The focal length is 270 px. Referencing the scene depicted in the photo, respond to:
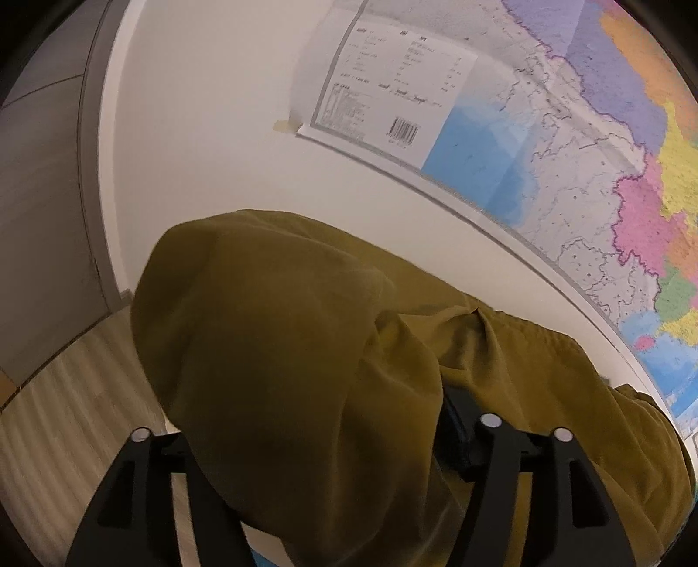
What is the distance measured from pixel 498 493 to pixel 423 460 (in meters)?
0.026

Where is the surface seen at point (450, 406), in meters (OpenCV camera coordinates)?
(0.033, 0.034, 0.079)

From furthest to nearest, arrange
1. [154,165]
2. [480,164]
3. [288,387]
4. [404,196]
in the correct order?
1. [154,165]
2. [404,196]
3. [480,164]
4. [288,387]

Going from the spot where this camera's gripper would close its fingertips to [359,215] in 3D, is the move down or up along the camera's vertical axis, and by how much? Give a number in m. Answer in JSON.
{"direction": "up", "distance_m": 0.137}

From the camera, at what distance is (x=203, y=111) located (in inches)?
12.20

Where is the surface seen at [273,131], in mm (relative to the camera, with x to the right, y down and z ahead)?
(-102, -226, 293)

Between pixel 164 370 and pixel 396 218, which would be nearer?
pixel 164 370

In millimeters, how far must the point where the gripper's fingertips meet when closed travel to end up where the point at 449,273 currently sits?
208

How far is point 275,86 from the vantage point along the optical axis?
0.252 metres

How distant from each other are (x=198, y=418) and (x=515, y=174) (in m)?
0.301

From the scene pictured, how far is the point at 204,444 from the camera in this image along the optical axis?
0.177ft

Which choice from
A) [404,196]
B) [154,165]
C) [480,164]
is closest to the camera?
[480,164]

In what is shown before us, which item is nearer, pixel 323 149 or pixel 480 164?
pixel 480 164

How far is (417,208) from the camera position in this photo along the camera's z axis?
0.273 meters

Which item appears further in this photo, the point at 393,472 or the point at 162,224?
the point at 162,224

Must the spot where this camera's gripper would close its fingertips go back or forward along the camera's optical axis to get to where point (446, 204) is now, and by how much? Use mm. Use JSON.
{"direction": "forward", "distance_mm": 127}

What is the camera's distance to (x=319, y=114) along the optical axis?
25.9cm

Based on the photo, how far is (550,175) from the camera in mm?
192

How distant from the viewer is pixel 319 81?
9.15 inches

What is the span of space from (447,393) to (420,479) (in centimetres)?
3.1

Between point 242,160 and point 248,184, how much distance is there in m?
0.040

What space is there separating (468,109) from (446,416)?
26.8 cm

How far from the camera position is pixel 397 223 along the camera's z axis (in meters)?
0.291

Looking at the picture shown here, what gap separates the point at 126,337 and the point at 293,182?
932 mm

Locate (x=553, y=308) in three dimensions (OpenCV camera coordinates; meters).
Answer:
(0.236, 0.008, 0.246)

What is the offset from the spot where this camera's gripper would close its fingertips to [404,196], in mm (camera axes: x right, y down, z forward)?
(59, -149, 143)

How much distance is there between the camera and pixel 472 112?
19.5 cm
